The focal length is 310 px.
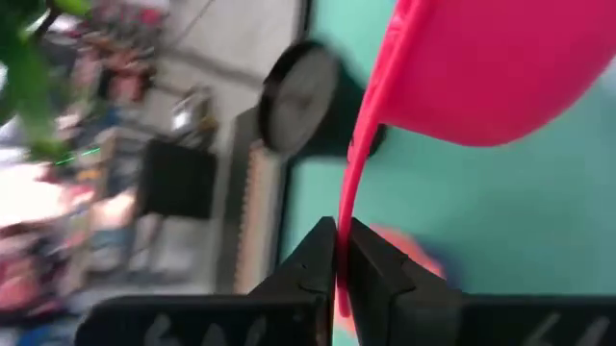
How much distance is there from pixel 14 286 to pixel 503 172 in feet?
11.78

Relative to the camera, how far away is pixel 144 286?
254.2cm

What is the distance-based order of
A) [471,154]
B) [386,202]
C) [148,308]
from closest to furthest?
[148,308] < [471,154] < [386,202]

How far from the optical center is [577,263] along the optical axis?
0.19 metres

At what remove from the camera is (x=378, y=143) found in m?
0.32

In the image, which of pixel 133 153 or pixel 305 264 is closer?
pixel 305 264

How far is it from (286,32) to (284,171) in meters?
2.33

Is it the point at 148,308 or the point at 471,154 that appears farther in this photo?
the point at 471,154

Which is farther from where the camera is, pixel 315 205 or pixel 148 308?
pixel 315 205

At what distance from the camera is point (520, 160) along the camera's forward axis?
0.730 ft

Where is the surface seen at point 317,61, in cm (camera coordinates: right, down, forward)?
(0.6, -10.6, 28.9)

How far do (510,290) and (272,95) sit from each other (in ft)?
0.88

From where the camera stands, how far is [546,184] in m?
0.21

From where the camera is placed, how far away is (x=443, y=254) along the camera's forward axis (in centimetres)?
25.1

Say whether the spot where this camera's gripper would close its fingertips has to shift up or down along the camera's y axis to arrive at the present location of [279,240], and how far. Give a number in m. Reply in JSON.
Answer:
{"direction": "down", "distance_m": 0.065}

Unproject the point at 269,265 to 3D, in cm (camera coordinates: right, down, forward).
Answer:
(-5.3, 11.5, 39.9)

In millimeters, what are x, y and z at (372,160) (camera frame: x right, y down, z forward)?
(65, -16, 326)

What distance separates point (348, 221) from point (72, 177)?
3230 millimetres

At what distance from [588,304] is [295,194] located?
38.0cm

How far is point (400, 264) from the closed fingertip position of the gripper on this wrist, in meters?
0.04

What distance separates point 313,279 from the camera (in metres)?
0.06

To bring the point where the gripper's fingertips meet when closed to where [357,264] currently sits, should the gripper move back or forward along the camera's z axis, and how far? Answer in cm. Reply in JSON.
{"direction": "back", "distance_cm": 2.8}

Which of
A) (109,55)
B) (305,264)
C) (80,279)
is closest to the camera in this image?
(305,264)

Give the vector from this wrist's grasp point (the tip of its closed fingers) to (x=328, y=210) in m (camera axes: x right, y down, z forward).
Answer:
(0.011, 0.021, 0.248)

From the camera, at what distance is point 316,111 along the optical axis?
27.6 centimetres

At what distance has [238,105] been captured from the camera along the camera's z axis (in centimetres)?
285.1

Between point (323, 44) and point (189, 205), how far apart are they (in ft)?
8.22
